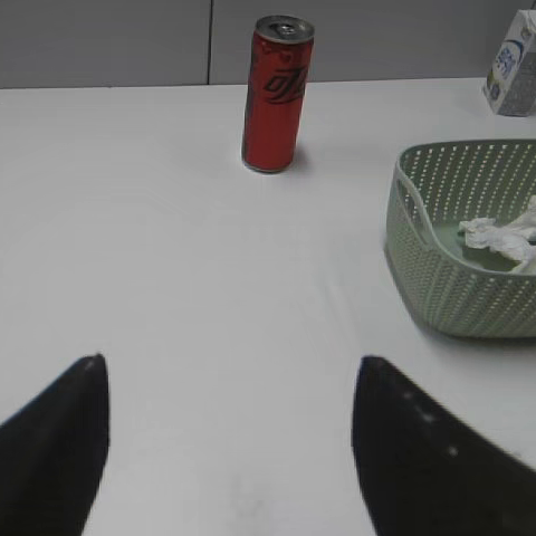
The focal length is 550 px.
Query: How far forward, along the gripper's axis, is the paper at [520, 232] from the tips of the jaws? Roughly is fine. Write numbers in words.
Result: three hundred forty-seven millimetres
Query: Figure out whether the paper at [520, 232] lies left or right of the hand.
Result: right
